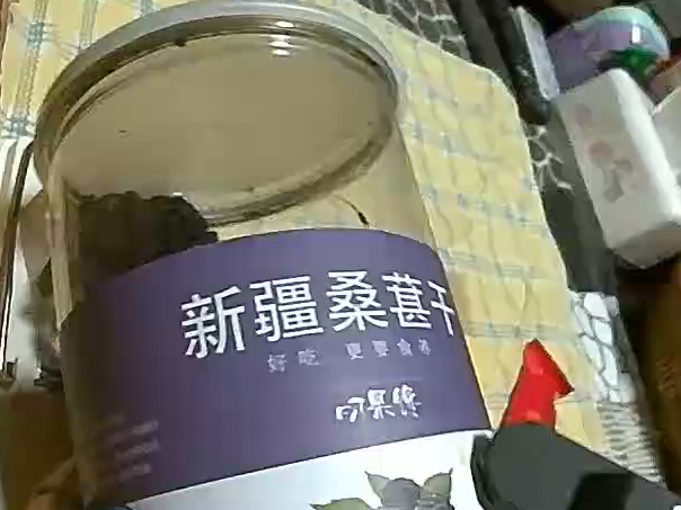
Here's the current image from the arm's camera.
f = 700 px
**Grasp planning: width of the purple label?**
3.8 centimeters

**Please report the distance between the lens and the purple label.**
11.0 centimeters

